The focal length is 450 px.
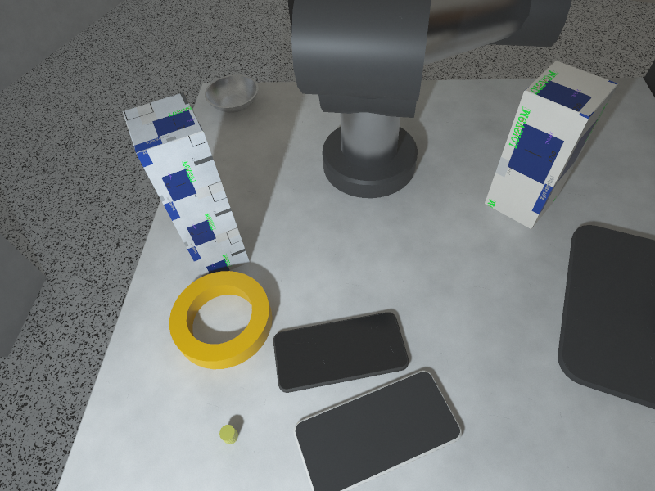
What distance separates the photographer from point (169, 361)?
0.514 metres

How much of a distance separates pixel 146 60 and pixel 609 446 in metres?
2.746

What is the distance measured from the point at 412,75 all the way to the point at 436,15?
0.088 metres

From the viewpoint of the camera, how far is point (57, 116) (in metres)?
2.265

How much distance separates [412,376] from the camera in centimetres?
48.0

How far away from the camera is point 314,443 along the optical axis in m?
0.447

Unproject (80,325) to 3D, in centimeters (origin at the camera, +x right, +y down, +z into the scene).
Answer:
(-86.2, 27.9, 156.8)

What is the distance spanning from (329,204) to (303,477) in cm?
35.0

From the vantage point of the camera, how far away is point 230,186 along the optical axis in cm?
66.8

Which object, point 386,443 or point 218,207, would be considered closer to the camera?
point 386,443

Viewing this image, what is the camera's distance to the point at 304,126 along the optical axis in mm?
739

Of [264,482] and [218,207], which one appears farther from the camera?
[218,207]

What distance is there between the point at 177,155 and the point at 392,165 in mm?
313

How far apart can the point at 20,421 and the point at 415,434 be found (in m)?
1.440

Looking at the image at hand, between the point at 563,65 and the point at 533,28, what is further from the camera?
the point at 533,28

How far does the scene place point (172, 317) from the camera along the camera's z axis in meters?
0.520

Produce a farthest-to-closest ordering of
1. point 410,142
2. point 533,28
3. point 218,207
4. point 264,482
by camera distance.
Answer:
1. point 410,142
2. point 533,28
3. point 218,207
4. point 264,482

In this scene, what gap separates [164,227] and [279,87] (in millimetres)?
341

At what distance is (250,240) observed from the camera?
0.608m

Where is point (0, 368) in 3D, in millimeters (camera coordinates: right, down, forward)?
(-1086, 409, 1490)

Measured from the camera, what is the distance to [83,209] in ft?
6.185

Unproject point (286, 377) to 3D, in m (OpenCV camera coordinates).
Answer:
(-0.045, 0.143, 0.487)

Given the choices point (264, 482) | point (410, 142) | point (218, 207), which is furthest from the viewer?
point (410, 142)
